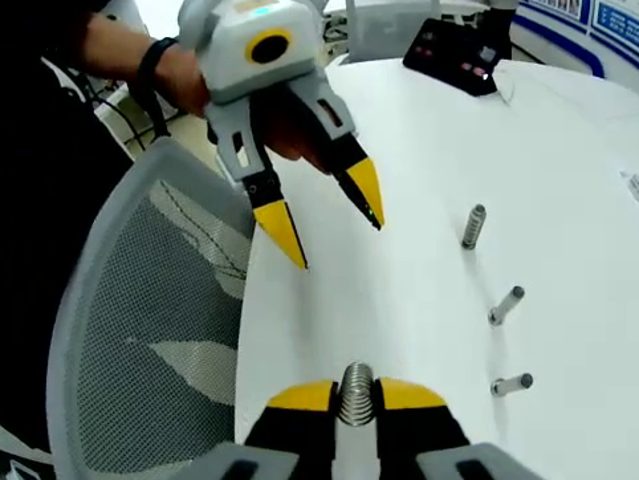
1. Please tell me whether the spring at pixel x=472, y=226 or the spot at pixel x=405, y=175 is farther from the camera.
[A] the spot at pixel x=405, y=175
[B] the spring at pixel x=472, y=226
A
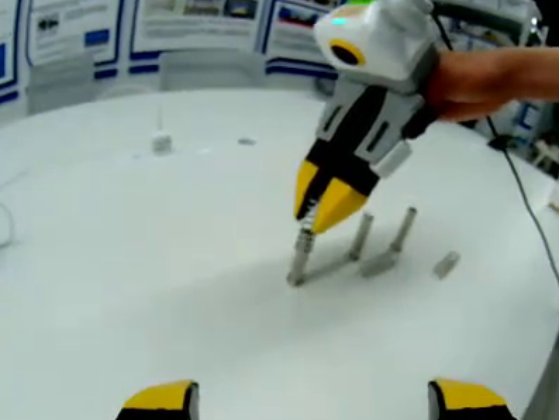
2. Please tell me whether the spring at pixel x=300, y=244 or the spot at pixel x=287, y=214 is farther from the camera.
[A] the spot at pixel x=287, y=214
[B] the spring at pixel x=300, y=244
A
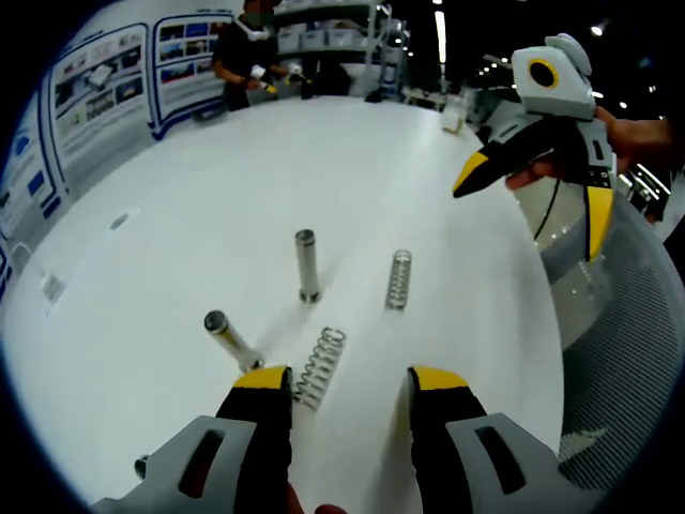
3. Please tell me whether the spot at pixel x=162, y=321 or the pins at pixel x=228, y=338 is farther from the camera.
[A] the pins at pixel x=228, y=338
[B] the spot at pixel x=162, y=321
B
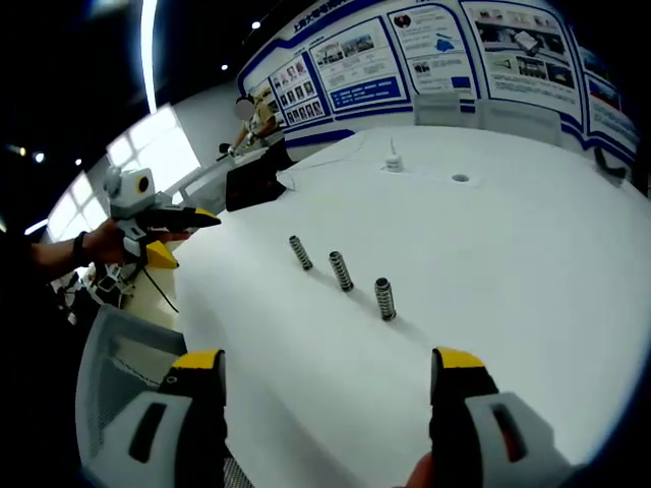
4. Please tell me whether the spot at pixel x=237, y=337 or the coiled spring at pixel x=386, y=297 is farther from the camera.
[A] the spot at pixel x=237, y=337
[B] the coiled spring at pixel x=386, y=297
A
